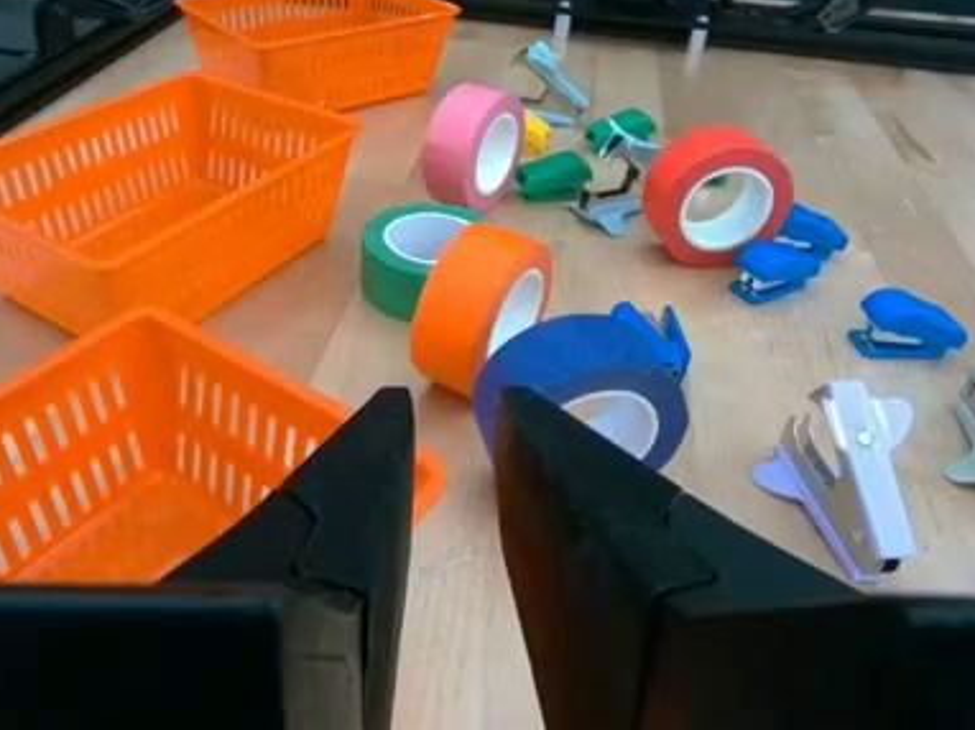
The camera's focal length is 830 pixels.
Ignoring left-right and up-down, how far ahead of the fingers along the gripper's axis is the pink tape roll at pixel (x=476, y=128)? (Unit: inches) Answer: 11.5 inches
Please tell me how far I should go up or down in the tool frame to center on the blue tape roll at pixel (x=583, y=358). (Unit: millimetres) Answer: 46 millimetres down
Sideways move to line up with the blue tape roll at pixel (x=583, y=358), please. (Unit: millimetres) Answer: 49 millimetres to the right
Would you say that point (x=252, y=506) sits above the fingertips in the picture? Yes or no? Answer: no
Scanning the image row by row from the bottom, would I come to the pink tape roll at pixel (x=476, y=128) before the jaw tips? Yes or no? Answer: no
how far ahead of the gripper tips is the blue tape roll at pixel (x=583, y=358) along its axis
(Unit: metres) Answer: 0.117 metres
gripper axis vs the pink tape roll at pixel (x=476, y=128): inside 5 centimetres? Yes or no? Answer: yes
